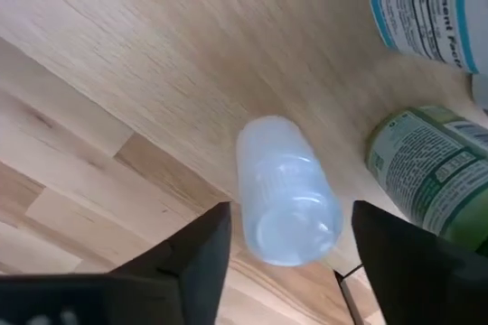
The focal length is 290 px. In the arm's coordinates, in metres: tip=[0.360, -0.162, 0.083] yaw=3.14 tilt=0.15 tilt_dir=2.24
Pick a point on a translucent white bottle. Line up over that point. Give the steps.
Translucent white bottle: pixel (285, 195)
Going straight down, the gripper lands at: (297, 211)
Offset right in the picture ≈ -0.006 m
Offset up in the picture ≈ 0.015 m
Picture right, in the arm's axes = (cos(yaw), sin(yaw)) = (cos(3.14), sin(3.14)) = (-1.000, 0.002)
Picture up, in the arm's axes = (-sin(yaw), cos(yaw)) = (-0.002, -1.000)
Move = offset right × picture right + offset up × picture up = -0.006 × (-1.000, 0.002) + 0.015 × (-0.002, -1.000) = (0.006, -0.015) m
Target = tip + move = (0.360, -0.162) + (0.006, -0.015) = (0.366, -0.177) m
Distance to move = √(0.006² + (-0.015)²) = 0.016 m
Lined up before the move (within 0.02 m)? 0.016 < 0.02, so yes
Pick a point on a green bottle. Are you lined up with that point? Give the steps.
Green bottle: pixel (452, 181)
Going straight down, the gripper lands at: (297, 211)
Offset right in the picture ≈ 0.051 m
Offset up in the picture ≈ 0.015 m
Picture right, in the arm's axes = (cos(yaw), sin(yaw)) = (cos(3.14), sin(3.14)) = (-1.000, 0.002)
Picture up, in the arm's axes = (-sin(yaw), cos(yaw)) = (-0.002, -1.000)
Move = offset right × picture right + offset up × picture up = 0.051 × (-1.000, 0.002) + 0.015 × (-0.002, -1.000) = (-0.051, -0.015) m
Target = tip + move = (0.360, -0.162) + (-0.051, -0.015) = (0.309, -0.177) m
Distance to move = √((-0.051)² + (-0.015)²) = 0.053 m
Lined up (within 0.02 m)? 0.053 ≥ 0.02, so no
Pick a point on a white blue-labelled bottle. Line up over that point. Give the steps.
White blue-labelled bottle: pixel (444, 32)
Going straight down, the gripper lands at: (297, 211)
Offset right in the picture ≈ 0.038 m
Offset up in the picture ≈ 0.061 m
Picture right, in the arm's axes = (cos(yaw), sin(yaw)) = (cos(3.14), sin(3.14)) = (-1.000, 0.002)
Picture up, in the arm's axes = (-sin(yaw), cos(yaw)) = (-0.002, -1.000)
Move = offset right × picture right + offset up × picture up = 0.038 × (-1.000, 0.002) + 0.061 × (-0.002, -1.000) = (-0.038, -0.061) m
Target = tip + move = (0.360, -0.162) + (-0.038, -0.061) = (0.322, -0.223) m
Distance to move = √((-0.038)² + (-0.061)²) = 0.072 m
Lined up before the move (within 0.02 m)? 0.072 ≥ 0.02, so no
